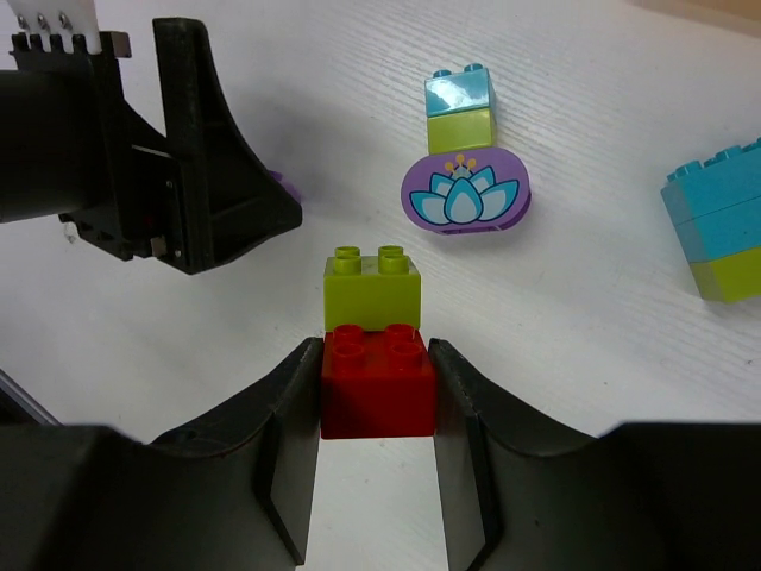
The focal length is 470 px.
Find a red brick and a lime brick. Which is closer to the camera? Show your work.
Red brick: pixel (378, 397), depth ≈ 12.4 cm
Lime brick: pixel (372, 286), depth ≈ 15.1 cm
Depths: 12.4 < 15.1
Closer: red brick
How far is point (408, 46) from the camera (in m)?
0.269
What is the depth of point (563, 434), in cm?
7.3
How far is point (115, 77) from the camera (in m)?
0.175
